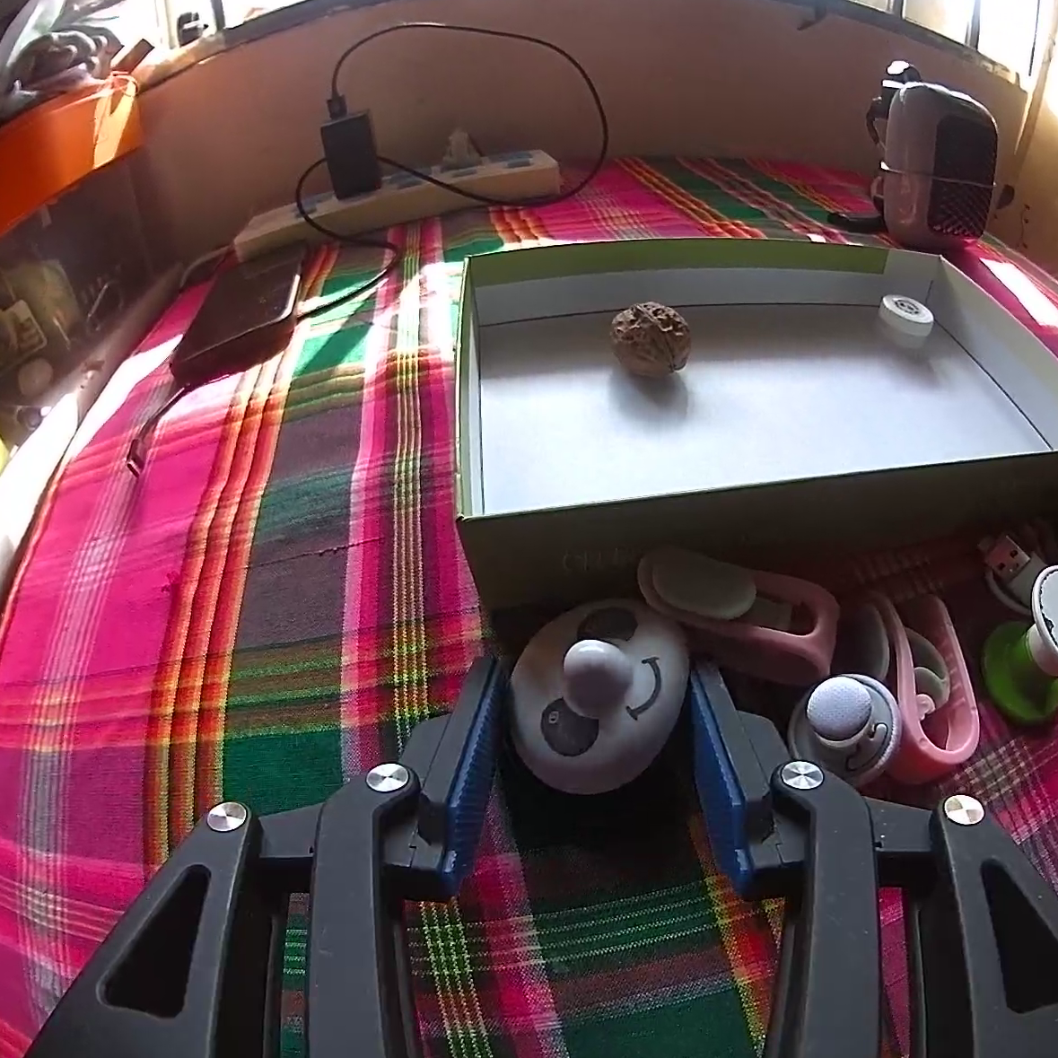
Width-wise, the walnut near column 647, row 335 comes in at 1.1 inches.
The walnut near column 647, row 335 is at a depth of 7.3 inches.
